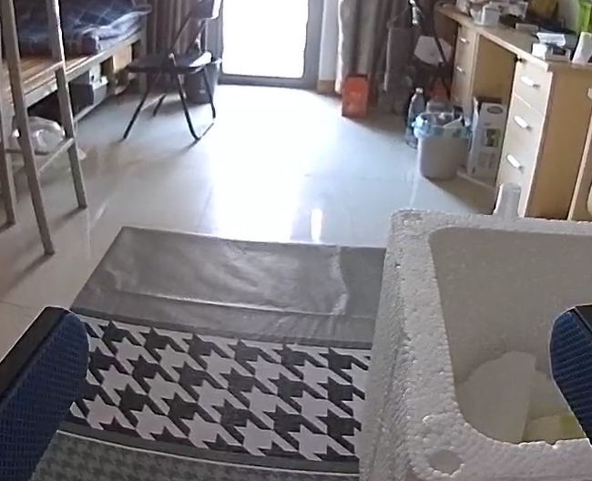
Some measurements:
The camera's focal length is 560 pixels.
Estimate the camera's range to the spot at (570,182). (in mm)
approximately 1847 mm
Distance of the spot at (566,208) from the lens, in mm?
approximately 1900 mm
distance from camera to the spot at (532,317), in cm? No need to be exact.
approximately 30 cm
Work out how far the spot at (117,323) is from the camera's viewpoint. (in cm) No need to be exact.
approximately 44 cm
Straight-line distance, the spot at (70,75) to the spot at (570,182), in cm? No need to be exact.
approximately 224 cm
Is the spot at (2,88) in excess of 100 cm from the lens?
yes
